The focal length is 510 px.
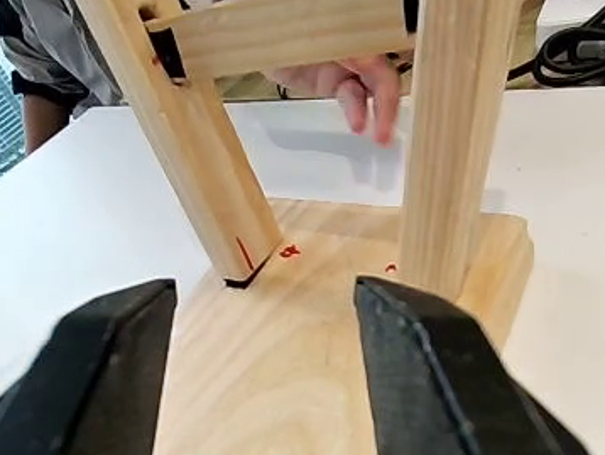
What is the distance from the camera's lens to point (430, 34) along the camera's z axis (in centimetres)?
14.9

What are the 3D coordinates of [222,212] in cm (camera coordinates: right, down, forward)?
(-3.7, -0.7, 23.6)

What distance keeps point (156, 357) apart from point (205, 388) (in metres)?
0.136

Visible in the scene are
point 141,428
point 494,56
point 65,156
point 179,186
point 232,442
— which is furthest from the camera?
point 65,156

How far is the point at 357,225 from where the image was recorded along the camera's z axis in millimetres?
263

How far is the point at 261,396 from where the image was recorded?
200 mm

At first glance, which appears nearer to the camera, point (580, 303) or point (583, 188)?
point (580, 303)

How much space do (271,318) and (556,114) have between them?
22.4 cm

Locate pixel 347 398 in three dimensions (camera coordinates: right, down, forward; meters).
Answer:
(0.016, 0.063, 0.187)

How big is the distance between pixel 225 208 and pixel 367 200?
0.115 m

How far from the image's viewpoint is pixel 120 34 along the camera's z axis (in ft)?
0.649

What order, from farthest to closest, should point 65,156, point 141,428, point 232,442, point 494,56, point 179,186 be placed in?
point 65,156 → point 179,186 → point 232,442 → point 494,56 → point 141,428

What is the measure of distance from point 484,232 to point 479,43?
0.350 ft

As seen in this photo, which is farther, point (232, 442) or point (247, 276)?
point (247, 276)

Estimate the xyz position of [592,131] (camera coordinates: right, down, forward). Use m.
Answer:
(0.161, -0.053, 0.306)

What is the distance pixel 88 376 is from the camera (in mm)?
61

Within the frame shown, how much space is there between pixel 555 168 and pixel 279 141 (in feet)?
0.672

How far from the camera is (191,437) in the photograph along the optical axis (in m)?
0.195

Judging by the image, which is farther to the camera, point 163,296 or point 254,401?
point 254,401

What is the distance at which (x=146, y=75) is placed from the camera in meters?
0.205

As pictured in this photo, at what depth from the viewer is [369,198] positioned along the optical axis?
0.325 metres

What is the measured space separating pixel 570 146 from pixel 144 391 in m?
0.291

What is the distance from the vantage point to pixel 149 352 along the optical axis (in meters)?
0.081
